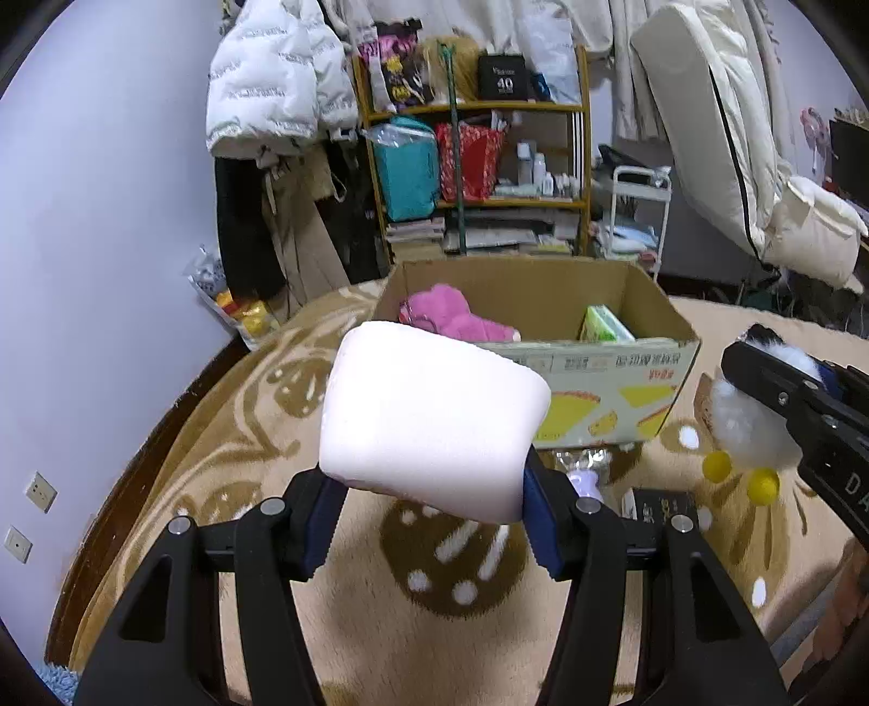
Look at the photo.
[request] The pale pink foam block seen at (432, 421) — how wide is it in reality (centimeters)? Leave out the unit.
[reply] 6.4
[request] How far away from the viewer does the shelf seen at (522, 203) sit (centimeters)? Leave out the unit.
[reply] 95.7
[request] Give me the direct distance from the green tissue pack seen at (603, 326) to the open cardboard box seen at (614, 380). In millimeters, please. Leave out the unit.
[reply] 108
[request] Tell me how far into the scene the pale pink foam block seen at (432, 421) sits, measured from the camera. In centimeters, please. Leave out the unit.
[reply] 9.3
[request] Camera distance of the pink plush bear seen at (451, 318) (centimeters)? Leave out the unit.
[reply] 30.6
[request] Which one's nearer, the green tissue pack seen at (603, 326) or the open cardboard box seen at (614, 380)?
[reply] open cardboard box
